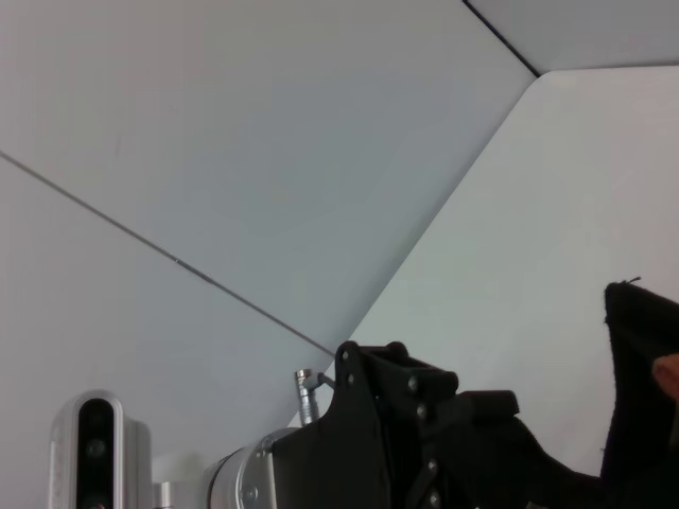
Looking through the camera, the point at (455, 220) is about 727 millimetres away.
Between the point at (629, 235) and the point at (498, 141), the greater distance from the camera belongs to the point at (498, 141).
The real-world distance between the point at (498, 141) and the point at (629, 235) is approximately 271 millimetres.
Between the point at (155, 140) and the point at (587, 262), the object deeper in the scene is the point at (155, 140).
